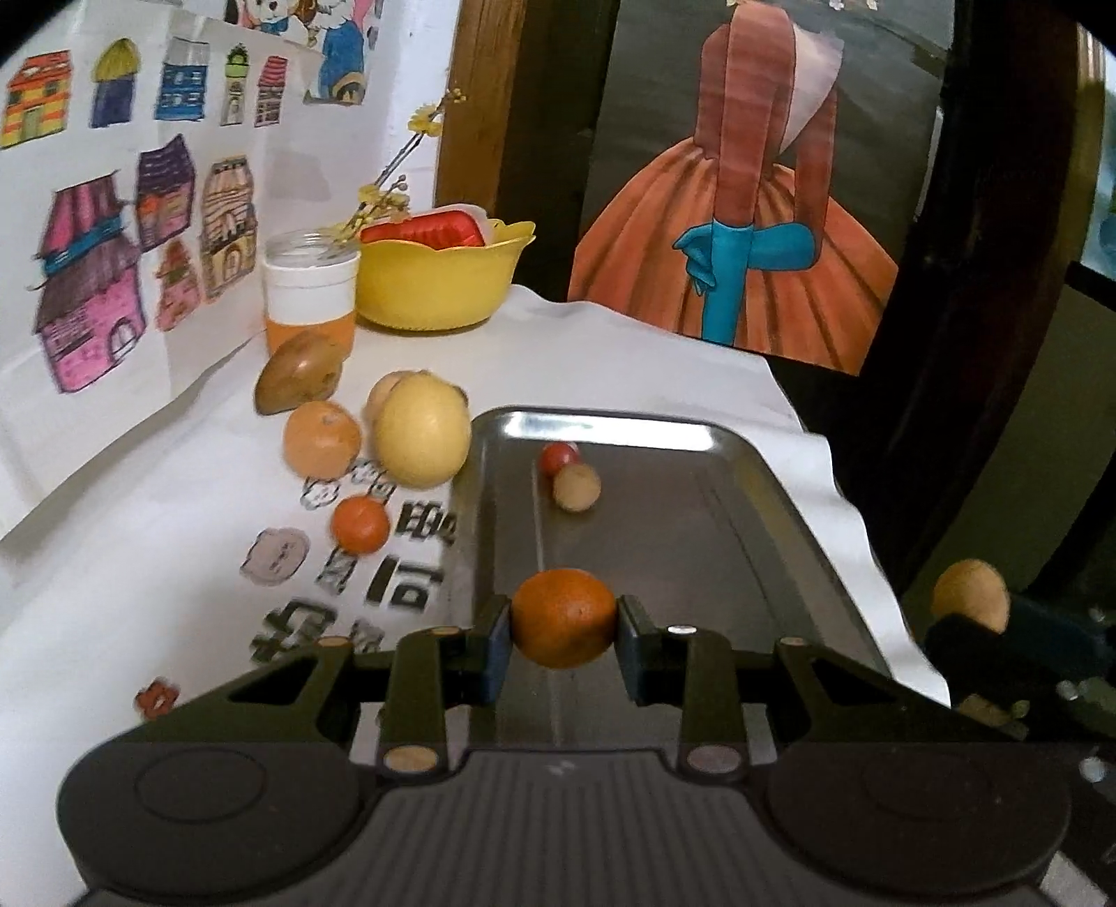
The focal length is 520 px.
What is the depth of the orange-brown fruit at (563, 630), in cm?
15.1
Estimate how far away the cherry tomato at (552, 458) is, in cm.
31.4
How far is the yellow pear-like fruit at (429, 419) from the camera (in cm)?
28.6
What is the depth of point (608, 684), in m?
0.210
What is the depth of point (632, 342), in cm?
54.2
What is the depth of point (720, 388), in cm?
48.9
